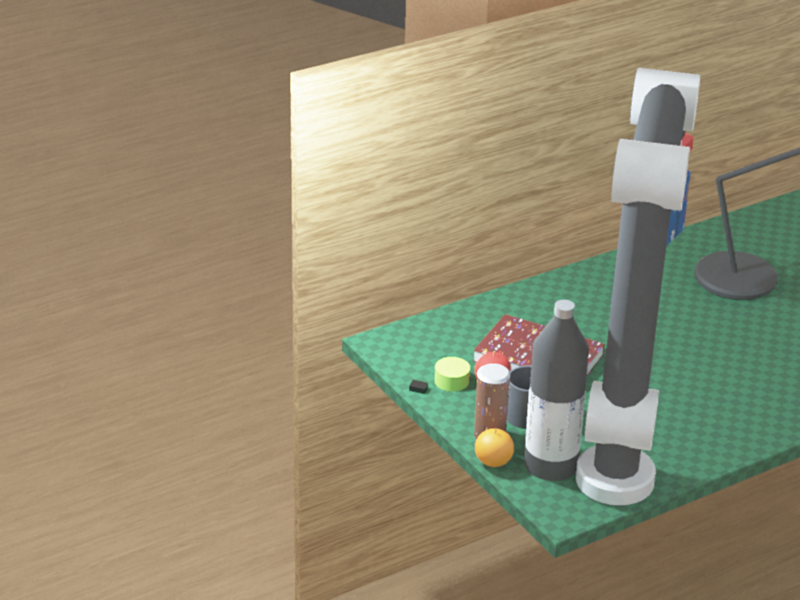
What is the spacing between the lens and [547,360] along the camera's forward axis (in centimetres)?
299.5

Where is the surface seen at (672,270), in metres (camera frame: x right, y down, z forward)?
(0.516, -0.056, 3.659)

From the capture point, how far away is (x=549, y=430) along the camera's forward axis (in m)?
3.063

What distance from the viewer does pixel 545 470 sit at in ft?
10.196

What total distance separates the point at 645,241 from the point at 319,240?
79.3 centimetres

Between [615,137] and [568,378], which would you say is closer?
[568,378]

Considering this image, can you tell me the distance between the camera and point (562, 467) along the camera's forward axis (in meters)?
3.104

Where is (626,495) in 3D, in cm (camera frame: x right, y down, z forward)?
(35.8, 30.9, 305.4)

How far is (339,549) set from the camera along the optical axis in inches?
154.55

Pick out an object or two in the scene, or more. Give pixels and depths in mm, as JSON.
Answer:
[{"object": "bottle", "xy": [556, 397], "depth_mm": 3026}]

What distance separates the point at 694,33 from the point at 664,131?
2.791 feet

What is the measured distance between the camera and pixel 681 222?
3426 millimetres

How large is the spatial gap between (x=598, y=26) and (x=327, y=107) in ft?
1.919

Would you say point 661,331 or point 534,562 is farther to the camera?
point 534,562

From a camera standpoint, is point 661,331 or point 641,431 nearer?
point 641,431

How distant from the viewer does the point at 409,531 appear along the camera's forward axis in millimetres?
4015

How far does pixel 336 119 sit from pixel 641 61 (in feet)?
2.235

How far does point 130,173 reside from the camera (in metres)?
5.441
